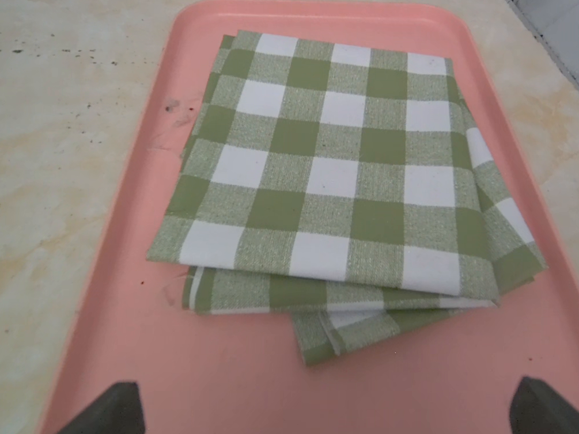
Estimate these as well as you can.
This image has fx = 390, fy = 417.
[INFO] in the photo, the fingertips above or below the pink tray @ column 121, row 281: below
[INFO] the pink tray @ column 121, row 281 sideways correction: 9.6 centimetres to the left
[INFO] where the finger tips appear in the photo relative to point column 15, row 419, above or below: above
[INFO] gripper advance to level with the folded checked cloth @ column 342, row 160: 11.7 centimetres
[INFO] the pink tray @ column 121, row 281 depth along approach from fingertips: 7.2 centimetres
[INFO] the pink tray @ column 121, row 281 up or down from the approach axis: down
